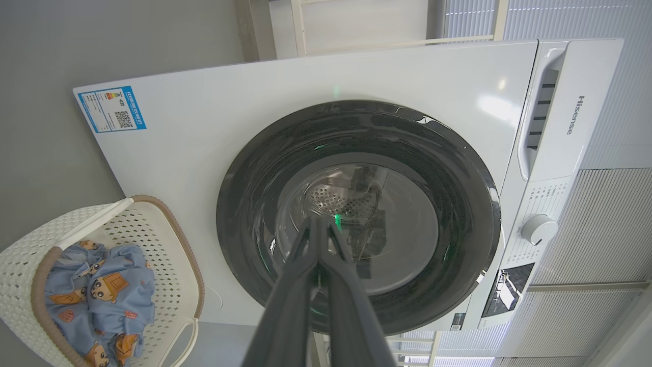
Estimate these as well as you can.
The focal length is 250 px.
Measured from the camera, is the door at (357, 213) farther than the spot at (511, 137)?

Yep.

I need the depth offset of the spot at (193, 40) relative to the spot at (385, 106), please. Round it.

About 33 centimetres.

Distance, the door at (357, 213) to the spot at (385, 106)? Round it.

About 22 centimetres.

